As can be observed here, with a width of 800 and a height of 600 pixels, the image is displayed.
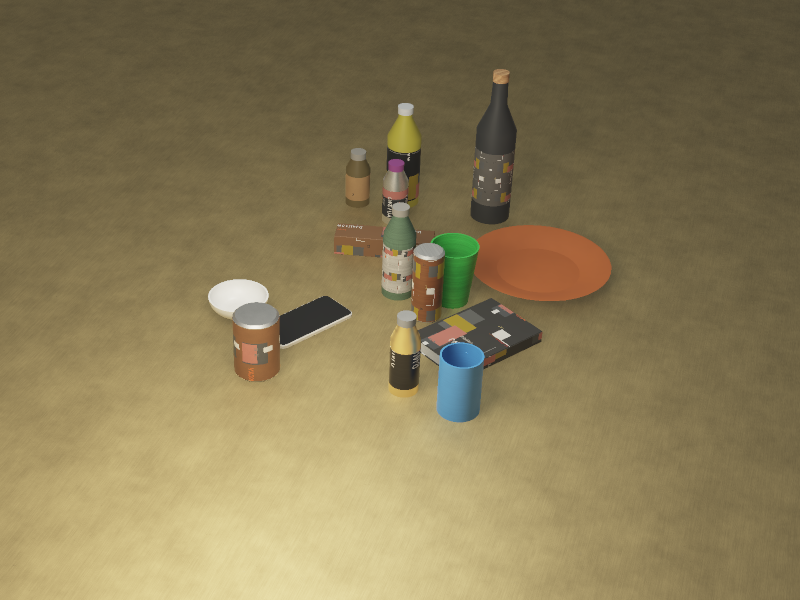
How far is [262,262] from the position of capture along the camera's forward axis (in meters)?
2.44

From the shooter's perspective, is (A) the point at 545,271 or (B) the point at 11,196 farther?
(B) the point at 11,196

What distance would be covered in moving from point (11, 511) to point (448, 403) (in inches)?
26.01

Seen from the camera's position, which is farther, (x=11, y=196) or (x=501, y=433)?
(x=11, y=196)

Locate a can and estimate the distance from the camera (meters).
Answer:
(427, 282), 2.239 meters

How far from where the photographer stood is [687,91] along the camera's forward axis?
10.280 feet

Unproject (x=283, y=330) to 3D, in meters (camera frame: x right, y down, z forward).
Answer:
(-0.196, 0.051, 2.242)

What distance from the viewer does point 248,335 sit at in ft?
6.82

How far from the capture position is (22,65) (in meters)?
3.12

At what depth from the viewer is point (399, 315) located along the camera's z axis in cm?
205.6

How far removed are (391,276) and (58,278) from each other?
0.59 metres

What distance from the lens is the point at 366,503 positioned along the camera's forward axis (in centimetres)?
190.4

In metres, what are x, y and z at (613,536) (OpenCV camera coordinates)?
(0.299, 0.331, 1.866)

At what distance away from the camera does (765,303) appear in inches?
93.72

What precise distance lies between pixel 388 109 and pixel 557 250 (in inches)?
26.76

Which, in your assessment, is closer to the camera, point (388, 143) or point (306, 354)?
point (306, 354)

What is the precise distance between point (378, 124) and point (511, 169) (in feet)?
1.61

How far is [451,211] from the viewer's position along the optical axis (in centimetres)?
261.7
